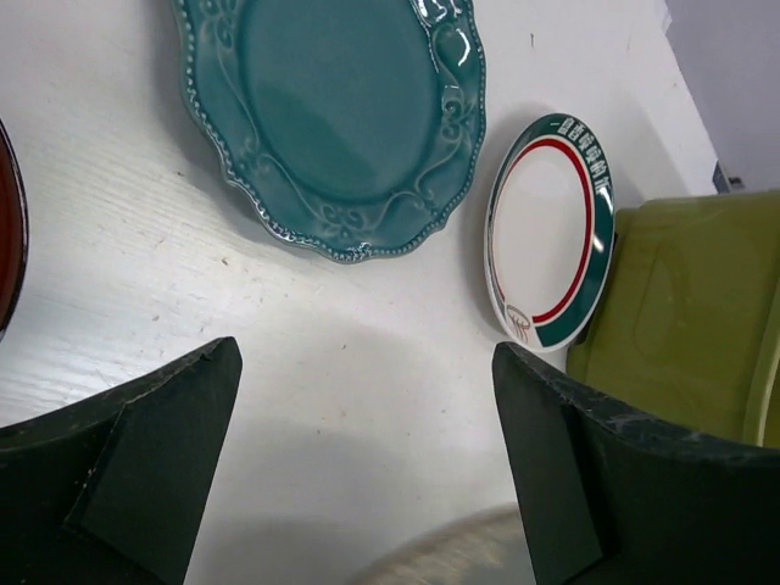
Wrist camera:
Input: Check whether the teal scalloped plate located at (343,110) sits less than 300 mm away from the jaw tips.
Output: yes
